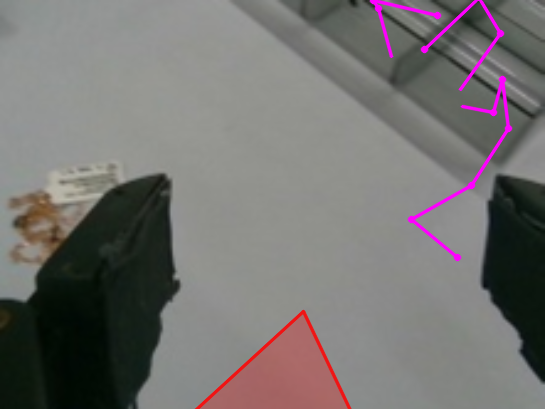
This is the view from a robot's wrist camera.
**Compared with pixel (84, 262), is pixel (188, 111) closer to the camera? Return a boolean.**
false

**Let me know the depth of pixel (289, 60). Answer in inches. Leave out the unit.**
10.6

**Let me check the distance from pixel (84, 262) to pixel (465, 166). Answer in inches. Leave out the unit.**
8.1

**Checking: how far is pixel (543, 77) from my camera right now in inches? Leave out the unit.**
10.4

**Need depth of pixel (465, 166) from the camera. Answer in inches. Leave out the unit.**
9.5

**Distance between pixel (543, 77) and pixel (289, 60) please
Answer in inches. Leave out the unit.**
5.1

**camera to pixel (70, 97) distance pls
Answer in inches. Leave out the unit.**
10.1

